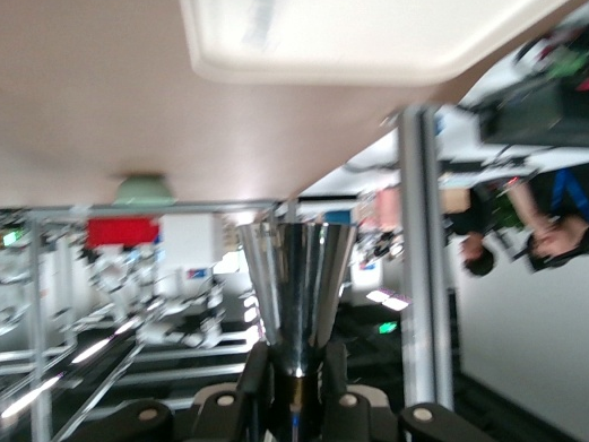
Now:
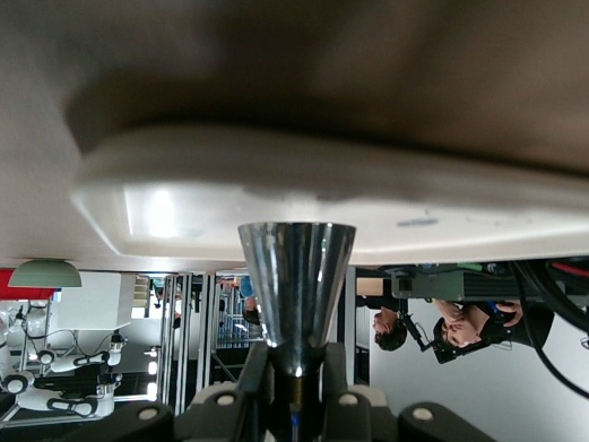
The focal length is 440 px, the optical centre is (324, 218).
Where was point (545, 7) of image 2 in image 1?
out of view
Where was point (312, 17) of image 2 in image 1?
out of view
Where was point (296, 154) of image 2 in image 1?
out of view
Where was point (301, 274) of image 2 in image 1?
moved
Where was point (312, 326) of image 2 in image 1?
moved
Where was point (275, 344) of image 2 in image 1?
moved
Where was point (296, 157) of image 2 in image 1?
out of view
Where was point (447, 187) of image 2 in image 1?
out of view
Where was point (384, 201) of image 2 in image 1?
out of view
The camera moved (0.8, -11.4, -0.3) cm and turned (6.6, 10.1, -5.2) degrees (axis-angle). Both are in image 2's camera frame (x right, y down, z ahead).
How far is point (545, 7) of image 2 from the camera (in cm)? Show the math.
Same point in image 1: out of view, so can't triangulate
Estimated depth ~ 5.5 cm
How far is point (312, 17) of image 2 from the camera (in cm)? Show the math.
Same point in image 1: out of view, so can't triangulate
Estimated depth ~ 5.7 cm
